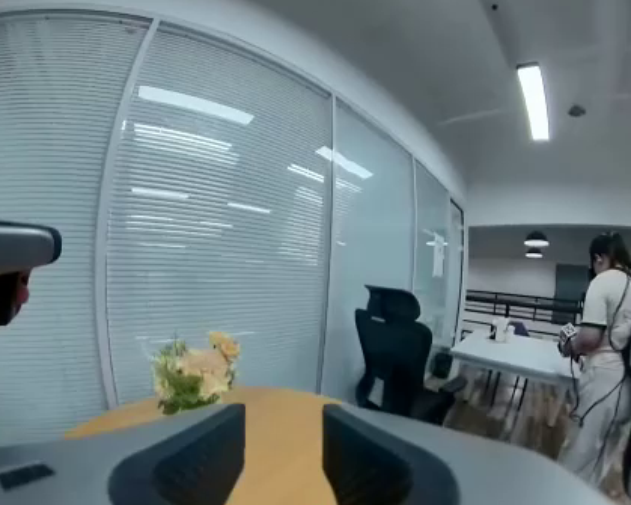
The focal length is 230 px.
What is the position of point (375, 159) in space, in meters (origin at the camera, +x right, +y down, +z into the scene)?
(0.458, -0.702, 1.708)

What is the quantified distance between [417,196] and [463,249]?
1967 millimetres

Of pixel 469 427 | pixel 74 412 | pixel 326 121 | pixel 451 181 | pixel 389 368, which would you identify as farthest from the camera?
pixel 451 181

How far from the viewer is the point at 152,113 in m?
0.719

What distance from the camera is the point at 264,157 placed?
1.058 metres

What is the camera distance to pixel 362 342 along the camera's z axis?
1314 millimetres

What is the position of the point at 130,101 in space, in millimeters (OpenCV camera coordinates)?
(-681, -636, 656)

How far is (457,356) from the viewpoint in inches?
53.00

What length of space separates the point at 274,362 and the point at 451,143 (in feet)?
12.177

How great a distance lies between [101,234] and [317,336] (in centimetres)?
115.0

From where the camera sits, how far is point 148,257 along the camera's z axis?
696 mm

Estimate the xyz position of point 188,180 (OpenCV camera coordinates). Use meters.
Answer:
(-0.488, -0.306, 0.816)

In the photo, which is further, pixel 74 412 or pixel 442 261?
pixel 442 261

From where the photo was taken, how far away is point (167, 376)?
0.278m

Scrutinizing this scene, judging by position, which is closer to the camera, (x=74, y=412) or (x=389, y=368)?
(x=74, y=412)

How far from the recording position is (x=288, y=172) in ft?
3.772

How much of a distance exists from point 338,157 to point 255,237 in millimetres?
774

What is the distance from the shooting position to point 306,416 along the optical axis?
1.977 feet

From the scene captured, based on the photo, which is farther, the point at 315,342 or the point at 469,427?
the point at 469,427

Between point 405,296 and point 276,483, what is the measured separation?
94.0cm

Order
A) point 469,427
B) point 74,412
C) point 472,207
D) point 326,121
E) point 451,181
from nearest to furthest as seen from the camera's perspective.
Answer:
1. point 74,412
2. point 326,121
3. point 469,427
4. point 451,181
5. point 472,207

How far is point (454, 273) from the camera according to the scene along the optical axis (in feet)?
10.334

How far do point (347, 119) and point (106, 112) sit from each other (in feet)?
4.535
